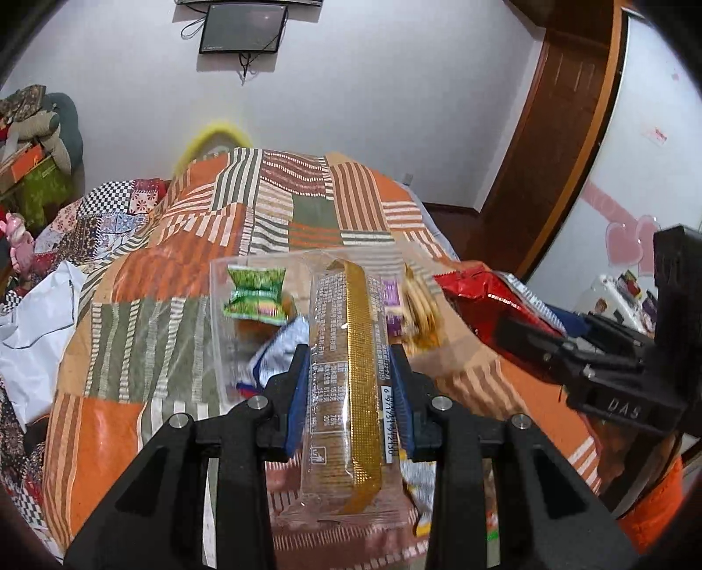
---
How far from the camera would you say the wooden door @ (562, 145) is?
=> Estimated at 130.2 centimetres.
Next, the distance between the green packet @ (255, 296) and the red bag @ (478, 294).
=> Looks like 17.9 centimetres.
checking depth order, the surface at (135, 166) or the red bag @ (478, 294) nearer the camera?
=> The red bag @ (478, 294) is nearer the lens.
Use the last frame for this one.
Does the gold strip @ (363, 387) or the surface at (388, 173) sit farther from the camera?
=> The farther one is the surface at (388, 173).
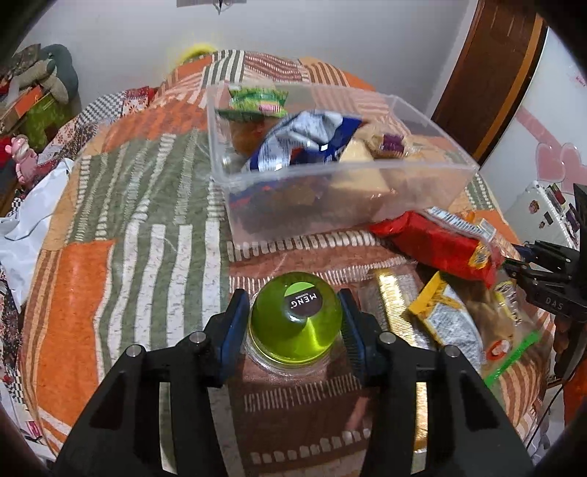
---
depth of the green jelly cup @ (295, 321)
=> Close to 9.0 centimetres.
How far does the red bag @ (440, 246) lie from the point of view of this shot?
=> Close to 14.5 centimetres.
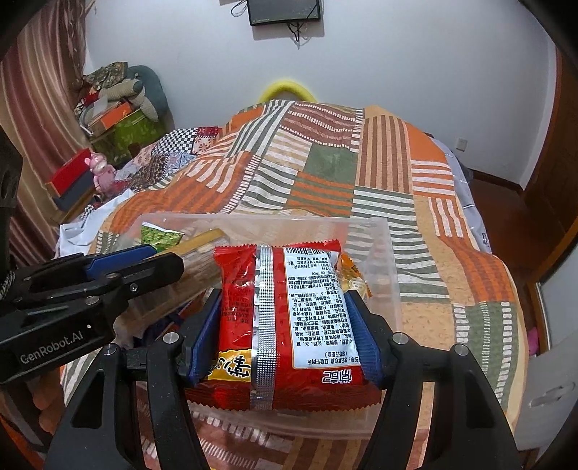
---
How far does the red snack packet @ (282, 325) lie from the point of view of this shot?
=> About 9.0 centimetres from the camera.
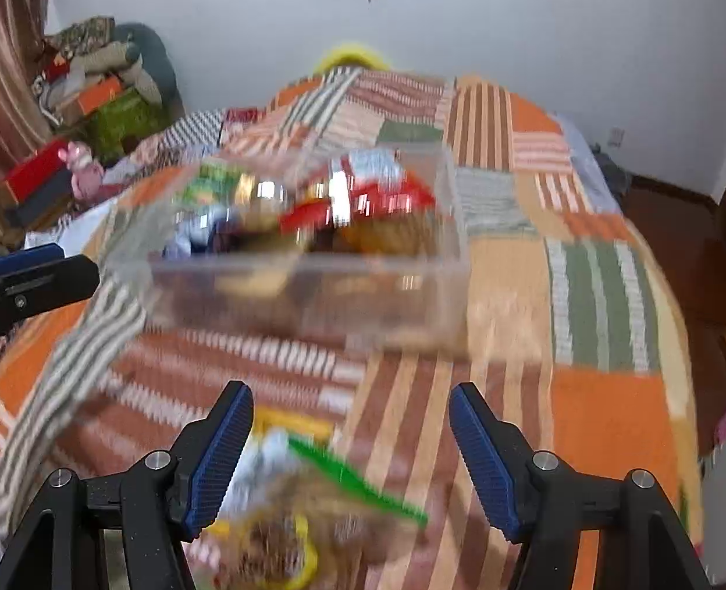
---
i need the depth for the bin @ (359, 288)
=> Depth: 20.4 centimetres.
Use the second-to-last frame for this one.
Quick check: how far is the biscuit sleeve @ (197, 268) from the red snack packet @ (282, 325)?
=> Roughly 8.7 centimetres in a straight line.
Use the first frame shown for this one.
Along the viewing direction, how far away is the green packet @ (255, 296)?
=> Around 22.7 centimetres.
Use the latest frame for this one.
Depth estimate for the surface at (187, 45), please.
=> 127.4 centimetres, roughly.
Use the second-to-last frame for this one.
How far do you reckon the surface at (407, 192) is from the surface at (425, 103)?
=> About 120.4 centimetres.
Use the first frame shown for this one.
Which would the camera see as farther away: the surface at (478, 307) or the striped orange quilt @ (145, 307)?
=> The more distant is the striped orange quilt @ (145, 307).
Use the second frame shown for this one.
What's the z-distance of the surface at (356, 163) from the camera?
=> That's 12.8 centimetres.
